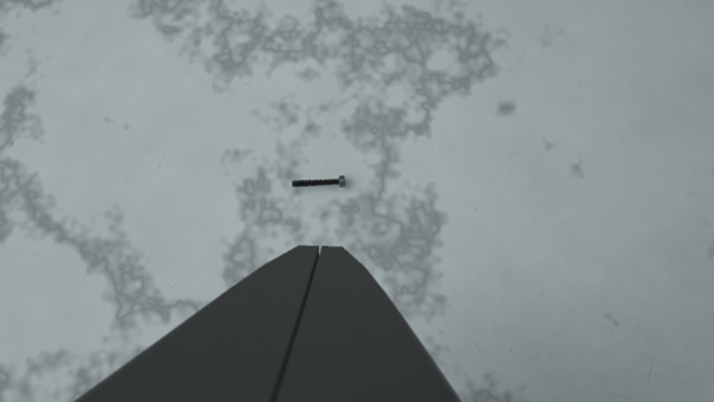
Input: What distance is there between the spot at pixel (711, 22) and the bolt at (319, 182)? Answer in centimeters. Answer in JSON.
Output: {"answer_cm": 23.8}
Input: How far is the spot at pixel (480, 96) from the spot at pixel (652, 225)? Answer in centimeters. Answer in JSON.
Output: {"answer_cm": 11.0}
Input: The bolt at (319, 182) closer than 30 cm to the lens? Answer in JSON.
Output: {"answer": true}
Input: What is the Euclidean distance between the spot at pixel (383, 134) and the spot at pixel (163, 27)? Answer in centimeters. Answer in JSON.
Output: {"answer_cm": 14.1}
